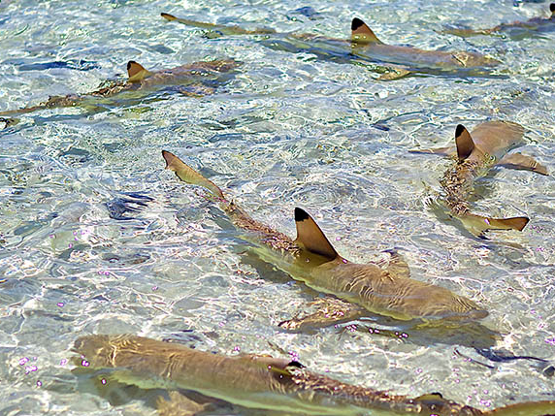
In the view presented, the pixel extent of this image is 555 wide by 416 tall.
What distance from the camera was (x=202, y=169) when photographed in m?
5.77

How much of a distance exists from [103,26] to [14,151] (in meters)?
2.59

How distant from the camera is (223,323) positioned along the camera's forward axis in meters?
4.23

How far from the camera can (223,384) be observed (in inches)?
137

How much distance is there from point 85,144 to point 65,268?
1656mm

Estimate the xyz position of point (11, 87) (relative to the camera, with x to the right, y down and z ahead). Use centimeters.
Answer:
(-230, -104, 694)

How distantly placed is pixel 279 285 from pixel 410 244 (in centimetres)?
94

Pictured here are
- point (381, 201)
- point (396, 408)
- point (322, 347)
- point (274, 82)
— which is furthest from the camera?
point (274, 82)

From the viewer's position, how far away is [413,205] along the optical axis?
537 centimetres

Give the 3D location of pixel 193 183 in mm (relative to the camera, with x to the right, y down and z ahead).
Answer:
(-558, -161, 5401)

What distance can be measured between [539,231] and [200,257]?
211 cm

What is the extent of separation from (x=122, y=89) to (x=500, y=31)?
3.76m

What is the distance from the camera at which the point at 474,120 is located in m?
6.49

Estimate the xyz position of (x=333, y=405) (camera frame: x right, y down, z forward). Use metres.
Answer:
(0.23, 0.82, 3.41)

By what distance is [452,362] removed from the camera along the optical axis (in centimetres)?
397

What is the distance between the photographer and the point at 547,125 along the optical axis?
253 inches

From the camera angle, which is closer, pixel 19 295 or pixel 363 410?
pixel 363 410

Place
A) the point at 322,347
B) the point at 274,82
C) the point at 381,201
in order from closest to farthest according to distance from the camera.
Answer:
the point at 322,347, the point at 381,201, the point at 274,82

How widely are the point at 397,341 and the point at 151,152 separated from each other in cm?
267

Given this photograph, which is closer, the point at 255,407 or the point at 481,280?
the point at 255,407

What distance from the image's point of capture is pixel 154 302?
14.4 ft

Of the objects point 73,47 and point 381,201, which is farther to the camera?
point 73,47

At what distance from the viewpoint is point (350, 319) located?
416cm
